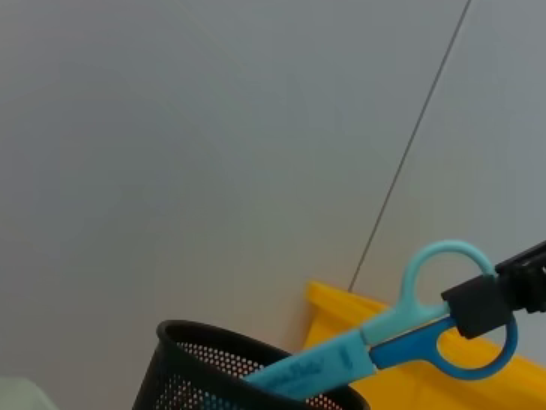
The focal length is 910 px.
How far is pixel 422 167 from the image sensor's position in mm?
563

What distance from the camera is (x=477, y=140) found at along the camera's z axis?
58.8cm

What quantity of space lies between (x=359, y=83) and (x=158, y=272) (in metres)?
0.155

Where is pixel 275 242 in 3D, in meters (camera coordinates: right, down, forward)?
(0.001, 0.021, 0.506)

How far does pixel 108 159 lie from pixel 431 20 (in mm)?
214

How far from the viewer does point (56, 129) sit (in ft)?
1.337

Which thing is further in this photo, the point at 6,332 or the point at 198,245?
the point at 198,245

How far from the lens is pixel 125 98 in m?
0.424

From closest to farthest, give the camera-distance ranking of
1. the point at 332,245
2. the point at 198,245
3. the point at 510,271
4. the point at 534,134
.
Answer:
1. the point at 510,271
2. the point at 198,245
3. the point at 332,245
4. the point at 534,134

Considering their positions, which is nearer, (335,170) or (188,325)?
(188,325)

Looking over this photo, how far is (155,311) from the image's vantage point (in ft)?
1.538

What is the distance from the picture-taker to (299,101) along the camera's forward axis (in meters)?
0.489

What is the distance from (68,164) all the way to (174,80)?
0.066 m

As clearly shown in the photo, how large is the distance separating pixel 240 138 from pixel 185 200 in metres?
0.043

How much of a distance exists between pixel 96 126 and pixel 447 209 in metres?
0.260

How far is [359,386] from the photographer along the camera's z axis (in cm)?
48.9

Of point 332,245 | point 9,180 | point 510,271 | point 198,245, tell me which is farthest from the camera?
point 332,245

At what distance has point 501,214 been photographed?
2.055ft

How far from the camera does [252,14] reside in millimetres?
455

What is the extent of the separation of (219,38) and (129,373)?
0.580 ft

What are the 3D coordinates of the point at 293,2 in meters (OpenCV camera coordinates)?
(0.010, -0.102, 0.468)

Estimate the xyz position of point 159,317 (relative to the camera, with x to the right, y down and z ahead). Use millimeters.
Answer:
(-59, 59, 472)

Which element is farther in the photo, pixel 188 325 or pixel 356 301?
pixel 356 301
